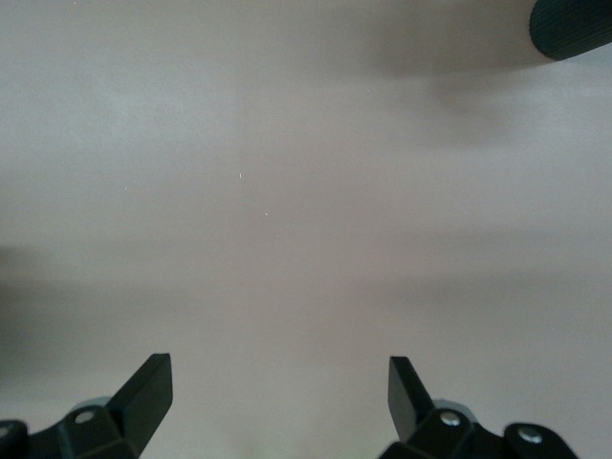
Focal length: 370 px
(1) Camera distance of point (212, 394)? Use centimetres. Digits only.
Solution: 62.1
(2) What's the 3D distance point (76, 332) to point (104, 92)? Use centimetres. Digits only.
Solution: 38.2
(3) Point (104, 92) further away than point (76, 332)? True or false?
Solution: false
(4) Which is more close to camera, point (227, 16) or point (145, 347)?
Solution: point (227, 16)
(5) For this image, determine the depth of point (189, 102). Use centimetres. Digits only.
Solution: 52.4
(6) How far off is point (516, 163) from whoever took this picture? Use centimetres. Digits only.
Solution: 53.8
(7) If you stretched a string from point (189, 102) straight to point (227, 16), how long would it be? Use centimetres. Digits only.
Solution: 12.6
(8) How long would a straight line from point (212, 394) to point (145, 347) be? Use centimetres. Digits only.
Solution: 13.6
